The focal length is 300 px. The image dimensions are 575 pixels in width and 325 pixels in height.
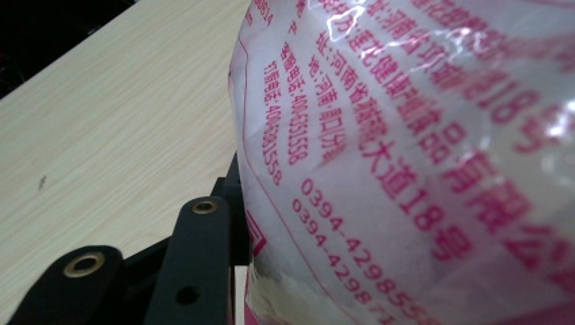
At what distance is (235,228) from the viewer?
3.42 inches

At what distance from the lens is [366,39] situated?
6.7cm

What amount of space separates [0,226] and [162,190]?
16.0 centimetres

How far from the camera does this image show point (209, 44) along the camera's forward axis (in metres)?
0.290

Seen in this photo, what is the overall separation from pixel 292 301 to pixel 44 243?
0.783 feet

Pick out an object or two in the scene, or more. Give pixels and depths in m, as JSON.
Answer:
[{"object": "bag", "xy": [421, 156], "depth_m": 0.052}]

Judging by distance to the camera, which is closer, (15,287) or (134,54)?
(15,287)

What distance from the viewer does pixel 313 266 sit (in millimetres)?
66

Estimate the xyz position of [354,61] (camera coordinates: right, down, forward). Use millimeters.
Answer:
(16, -23, 68)

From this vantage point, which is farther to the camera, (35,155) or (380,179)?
(35,155)

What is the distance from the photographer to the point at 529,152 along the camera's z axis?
0.044m

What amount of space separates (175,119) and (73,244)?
119 mm

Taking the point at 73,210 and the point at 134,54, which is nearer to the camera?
the point at 73,210

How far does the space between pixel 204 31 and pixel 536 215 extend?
325 millimetres

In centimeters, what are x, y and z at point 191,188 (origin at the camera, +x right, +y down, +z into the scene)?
(-6.6, 1.8, 20.3)

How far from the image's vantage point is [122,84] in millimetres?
303

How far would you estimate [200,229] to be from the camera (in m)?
0.073

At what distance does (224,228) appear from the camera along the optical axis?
75 mm
